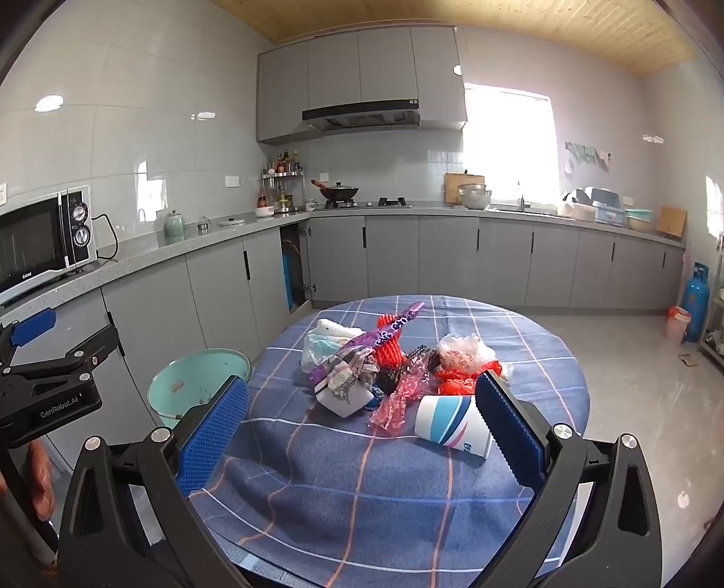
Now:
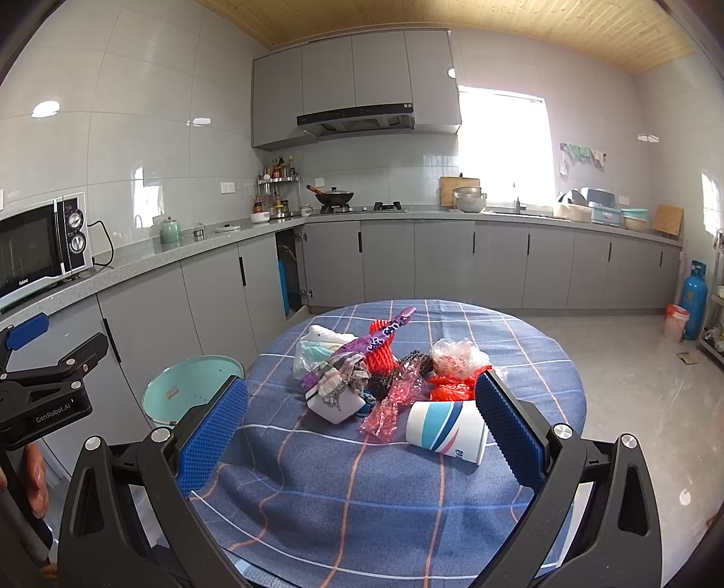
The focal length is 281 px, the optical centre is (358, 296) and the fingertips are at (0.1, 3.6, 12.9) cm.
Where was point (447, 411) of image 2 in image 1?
[455, 405]
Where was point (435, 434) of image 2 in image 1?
[444, 428]
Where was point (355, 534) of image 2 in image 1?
[364, 527]
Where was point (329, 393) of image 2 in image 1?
[339, 386]
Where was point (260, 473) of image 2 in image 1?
[268, 466]
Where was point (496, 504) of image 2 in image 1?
[503, 497]
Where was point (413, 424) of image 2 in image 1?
[422, 418]
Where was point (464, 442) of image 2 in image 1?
[473, 435]
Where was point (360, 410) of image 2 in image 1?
[368, 404]
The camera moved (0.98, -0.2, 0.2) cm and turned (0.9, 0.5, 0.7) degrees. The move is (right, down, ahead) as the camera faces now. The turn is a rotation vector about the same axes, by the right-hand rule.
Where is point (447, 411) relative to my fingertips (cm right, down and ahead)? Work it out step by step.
In image 1: (455, 405)
Lens distortion: too large to triangulate
Estimated depth ~ 26.5 cm
Right of the camera ~ 9.3 cm
Down from the camera ~ 12.0 cm
Offset = (right, down, depth) - fingertips = (9.3, 12.0, 26.5) - (0.1, 3.6, 12.9) = (9.2, 8.4, 13.6) cm
Is that point where the fingertips would close? no
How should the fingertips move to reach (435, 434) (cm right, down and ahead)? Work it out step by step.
In image 1: (444, 428)
Lens distortion: too large to triangulate
Estimated depth ~ 25.6 cm
Right of the camera ~ 8.0 cm
Down from the camera ~ 14.3 cm
Offset = (right, down, depth) - fingertips = (8.0, 14.3, 25.6) - (0.1, 3.6, 12.9) = (7.9, 10.7, 12.7) cm
Is that point where the fingertips would close? no
